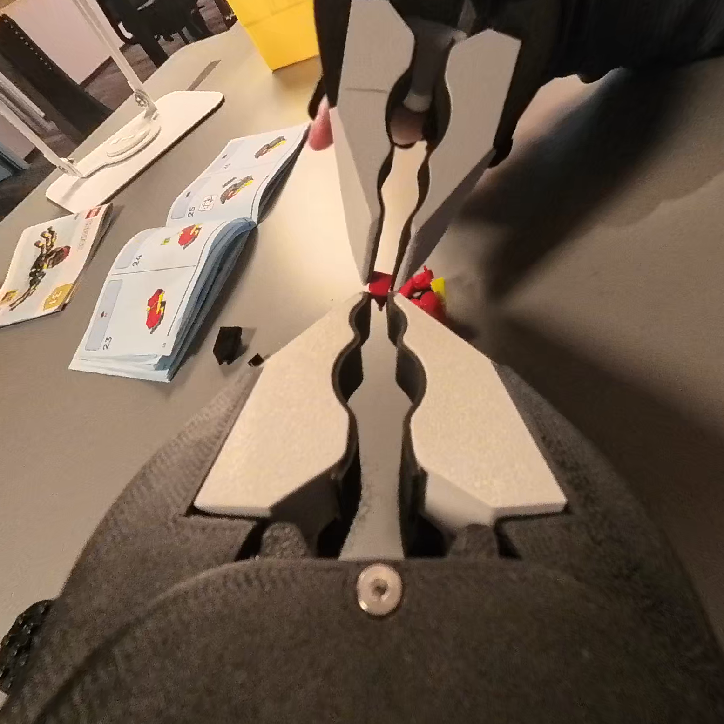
Point (x=576, y=518) — depth? Report lengths in centimeters. Roughly is fine.
=> approximately 6 centimetres
How far is point (x=413, y=200) from me, looking through this camera? Report lengths in centimeters. Roughly is fine.
=> approximately 24 centimetres
Range to point (x=305, y=135)? Report lengths in centimeters. Roughly is fine.
=> approximately 33 centimetres
